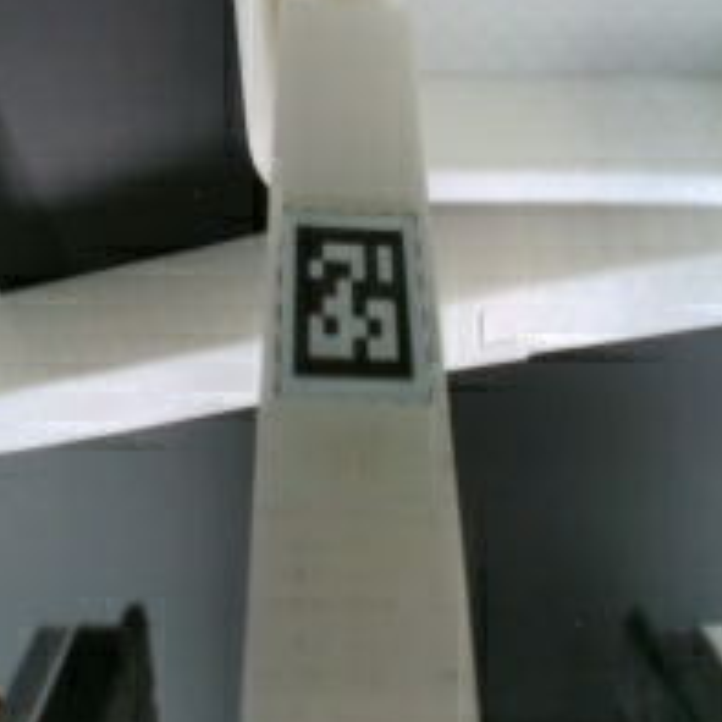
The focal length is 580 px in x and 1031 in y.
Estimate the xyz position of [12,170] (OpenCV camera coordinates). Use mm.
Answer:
(-124, -38, 203)

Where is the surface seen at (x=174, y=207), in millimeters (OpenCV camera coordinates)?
(-69, -32, 211)

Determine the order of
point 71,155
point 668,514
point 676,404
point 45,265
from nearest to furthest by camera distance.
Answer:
point 71,155
point 45,265
point 676,404
point 668,514

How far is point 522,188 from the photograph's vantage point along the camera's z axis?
170 mm

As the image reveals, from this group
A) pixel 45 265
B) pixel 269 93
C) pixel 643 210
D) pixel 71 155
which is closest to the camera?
pixel 269 93

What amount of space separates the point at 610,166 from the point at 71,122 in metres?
0.174

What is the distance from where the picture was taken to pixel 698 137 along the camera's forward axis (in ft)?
0.591

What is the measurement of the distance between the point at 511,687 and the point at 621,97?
0.940 feet

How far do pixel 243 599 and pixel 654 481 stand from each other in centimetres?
23.0

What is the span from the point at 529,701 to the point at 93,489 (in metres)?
0.304

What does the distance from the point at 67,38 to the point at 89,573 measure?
215 millimetres

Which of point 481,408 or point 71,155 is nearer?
point 71,155

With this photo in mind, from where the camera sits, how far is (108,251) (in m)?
0.221

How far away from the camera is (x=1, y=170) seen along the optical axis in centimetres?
20.3

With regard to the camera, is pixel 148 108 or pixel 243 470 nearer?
pixel 148 108

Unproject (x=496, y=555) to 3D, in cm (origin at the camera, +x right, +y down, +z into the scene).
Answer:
(7.6, 6.1, 32.6)

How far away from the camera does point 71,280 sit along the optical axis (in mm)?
226

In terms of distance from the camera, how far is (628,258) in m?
0.183

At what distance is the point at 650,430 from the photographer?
0.893 feet

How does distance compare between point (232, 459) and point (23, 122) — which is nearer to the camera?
point (23, 122)

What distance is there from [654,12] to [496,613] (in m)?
0.233

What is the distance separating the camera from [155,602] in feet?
1.167

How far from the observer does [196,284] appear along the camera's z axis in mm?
213
